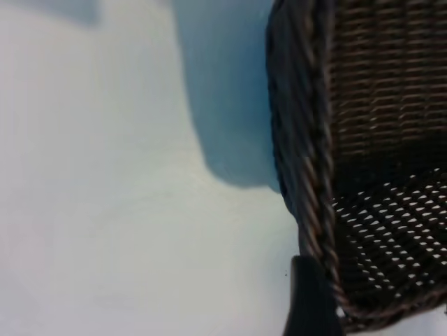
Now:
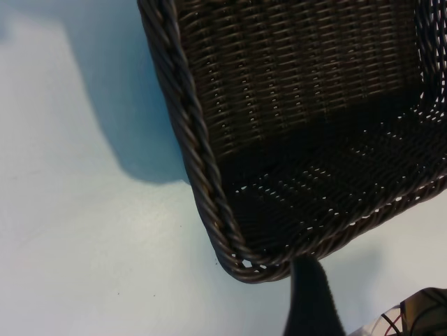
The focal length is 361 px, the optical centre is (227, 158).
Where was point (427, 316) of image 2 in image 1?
out of view
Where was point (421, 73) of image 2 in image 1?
out of view
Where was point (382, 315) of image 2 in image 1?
out of view
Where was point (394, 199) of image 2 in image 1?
out of view
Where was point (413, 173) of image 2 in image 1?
out of view
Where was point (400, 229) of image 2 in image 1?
out of view
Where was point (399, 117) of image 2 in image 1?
out of view
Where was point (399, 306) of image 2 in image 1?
out of view
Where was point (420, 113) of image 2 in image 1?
out of view
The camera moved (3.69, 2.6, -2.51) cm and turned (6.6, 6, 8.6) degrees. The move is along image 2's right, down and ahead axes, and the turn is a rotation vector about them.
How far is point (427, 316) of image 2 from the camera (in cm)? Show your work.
In image 1: out of view, so can't triangulate
Depth by eye ≈ 44.0 cm
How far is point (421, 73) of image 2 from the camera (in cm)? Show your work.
In image 1: out of view, so can't triangulate
Depth by eye ≈ 29.8 cm
